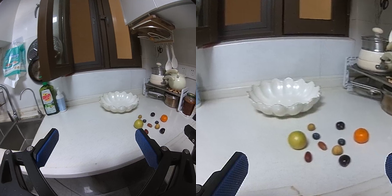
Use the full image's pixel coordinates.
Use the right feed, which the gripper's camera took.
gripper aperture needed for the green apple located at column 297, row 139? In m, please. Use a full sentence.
In reality, the green apple located at column 297, row 139 is 0.048 metres wide.

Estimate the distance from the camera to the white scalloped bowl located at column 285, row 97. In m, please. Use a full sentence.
The picture puts the white scalloped bowl located at column 285, row 97 at a depth of 0.723 metres.

